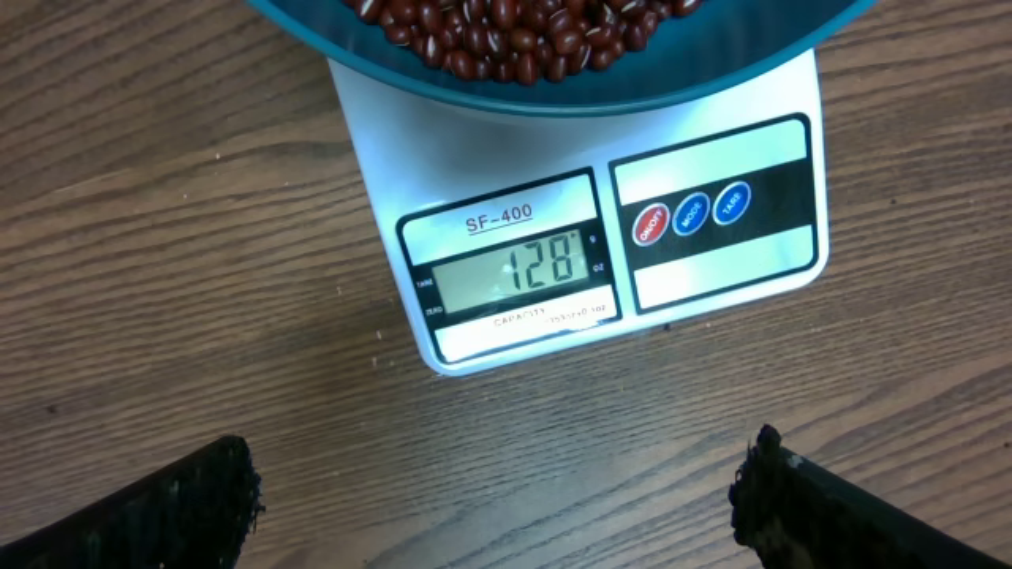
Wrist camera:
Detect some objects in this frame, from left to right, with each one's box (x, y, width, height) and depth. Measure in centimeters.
- blue bowl: [250, 0, 624, 117], 11.0 cm
- white digital kitchen scale: [330, 51, 499, 325], 17.6 cm
- dark red bean: [384, 24, 27, 22], 12.8 cm
- dark red bean: [449, 51, 27, 30], 12.7 cm
- dark red bean: [465, 24, 24, 33], 12.6 cm
- dark red bean: [474, 58, 18, 23], 13.0 cm
- dark red bean: [487, 27, 22, 33], 12.9 cm
- dark red bean: [492, 62, 23, 22], 13.2 cm
- dark red bean: [509, 28, 29, 24], 12.9 cm
- dark red bean: [515, 52, 24, 33], 13.1 cm
- dark red bean: [546, 55, 22, 27], 13.3 cm
- dark red bean: [547, 8, 29, 28], 12.9 cm
- dark red bean: [552, 30, 31, 25], 12.9 cm
- dark red bean: [568, 44, 23, 32], 13.4 cm
- dark red bean: [590, 49, 25, 22], 13.4 cm

